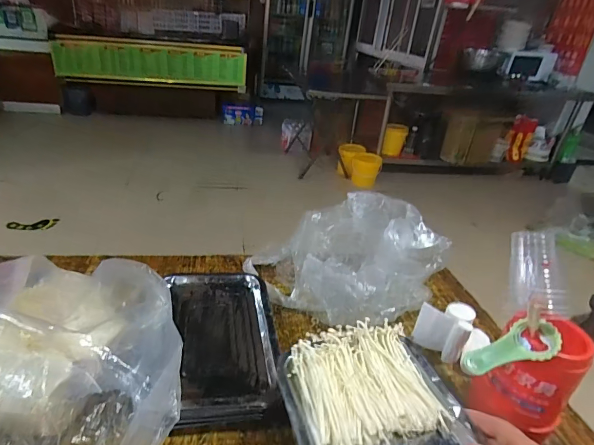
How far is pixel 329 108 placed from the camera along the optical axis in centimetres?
283.7

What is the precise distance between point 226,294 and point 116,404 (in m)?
0.234

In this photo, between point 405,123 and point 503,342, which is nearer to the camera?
point 503,342

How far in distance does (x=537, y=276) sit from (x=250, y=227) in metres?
1.989

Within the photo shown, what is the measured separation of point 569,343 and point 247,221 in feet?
6.790

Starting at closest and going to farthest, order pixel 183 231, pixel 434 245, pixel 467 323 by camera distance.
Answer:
pixel 467 323
pixel 434 245
pixel 183 231

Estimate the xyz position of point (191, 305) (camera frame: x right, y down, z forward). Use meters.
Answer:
(-0.172, 0.134, 0.598)

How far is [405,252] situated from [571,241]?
80.46 inches

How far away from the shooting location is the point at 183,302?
0.598 meters

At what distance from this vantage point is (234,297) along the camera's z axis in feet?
2.001

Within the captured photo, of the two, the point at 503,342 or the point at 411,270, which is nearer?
the point at 503,342

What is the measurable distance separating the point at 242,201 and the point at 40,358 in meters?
2.181

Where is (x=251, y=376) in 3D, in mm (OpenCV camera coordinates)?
(-63, 206, 503)

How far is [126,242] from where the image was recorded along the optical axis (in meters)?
2.038

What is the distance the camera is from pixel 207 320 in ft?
1.883

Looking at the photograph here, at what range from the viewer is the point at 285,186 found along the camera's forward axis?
2693 millimetres

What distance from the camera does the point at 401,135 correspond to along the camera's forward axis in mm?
2702

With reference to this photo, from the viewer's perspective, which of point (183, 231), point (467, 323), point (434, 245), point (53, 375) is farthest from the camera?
point (183, 231)

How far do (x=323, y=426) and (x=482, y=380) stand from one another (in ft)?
0.757

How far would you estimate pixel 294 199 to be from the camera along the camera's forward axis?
102.86 inches

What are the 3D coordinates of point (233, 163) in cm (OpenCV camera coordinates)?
(-49.9, -46.2, 290.9)

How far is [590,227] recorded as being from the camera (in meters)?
2.153

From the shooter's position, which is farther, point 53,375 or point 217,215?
point 217,215
